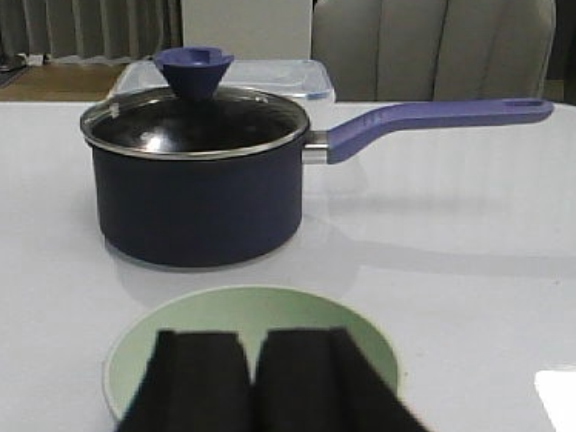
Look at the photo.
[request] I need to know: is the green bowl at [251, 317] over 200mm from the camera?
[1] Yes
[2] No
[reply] 1
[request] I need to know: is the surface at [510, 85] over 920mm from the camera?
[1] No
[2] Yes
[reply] 2
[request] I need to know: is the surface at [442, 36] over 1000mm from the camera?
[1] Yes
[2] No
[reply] 1
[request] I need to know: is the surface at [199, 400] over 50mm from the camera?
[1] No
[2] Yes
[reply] 2
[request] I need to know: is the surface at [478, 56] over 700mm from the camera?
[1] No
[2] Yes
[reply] 2
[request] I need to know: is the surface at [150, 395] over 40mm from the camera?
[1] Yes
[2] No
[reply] 1
